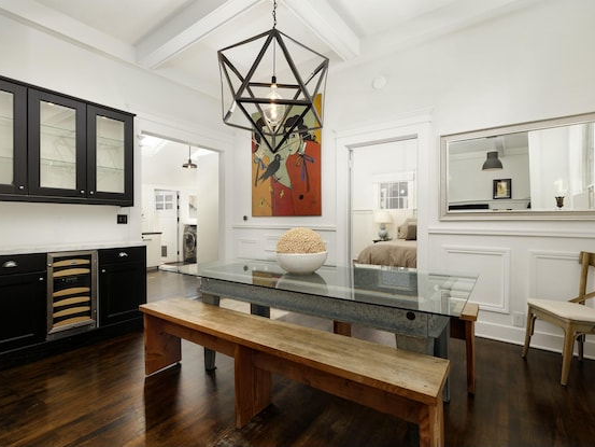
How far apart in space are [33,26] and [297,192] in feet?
10.4

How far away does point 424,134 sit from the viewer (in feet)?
10.6

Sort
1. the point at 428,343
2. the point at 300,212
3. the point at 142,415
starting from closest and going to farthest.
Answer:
the point at 428,343
the point at 142,415
the point at 300,212

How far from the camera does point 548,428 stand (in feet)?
5.35

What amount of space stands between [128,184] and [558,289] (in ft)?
14.2

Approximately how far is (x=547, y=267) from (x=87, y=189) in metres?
4.37

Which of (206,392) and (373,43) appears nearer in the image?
(206,392)

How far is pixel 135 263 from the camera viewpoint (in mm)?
3259

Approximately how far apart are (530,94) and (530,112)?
164mm

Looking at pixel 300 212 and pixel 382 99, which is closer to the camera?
pixel 382 99

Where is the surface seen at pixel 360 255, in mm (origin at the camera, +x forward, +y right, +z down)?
(5221, 1102, 557)

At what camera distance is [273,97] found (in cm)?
198

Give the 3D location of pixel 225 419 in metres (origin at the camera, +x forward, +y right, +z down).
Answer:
(1.75, -0.41, 1.13)

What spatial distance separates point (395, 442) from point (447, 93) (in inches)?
123

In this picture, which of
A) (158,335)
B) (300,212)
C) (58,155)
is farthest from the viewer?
(300,212)

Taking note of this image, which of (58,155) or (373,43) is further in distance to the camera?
(373,43)

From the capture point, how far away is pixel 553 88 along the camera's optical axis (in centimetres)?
261

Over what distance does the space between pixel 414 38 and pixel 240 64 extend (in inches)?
85.6

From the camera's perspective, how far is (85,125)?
302cm

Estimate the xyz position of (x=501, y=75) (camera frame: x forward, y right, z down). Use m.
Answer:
(2.84, 1.94, -1.40)

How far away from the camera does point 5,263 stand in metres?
2.42

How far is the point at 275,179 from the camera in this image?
14.7ft

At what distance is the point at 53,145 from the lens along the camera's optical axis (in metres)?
2.86
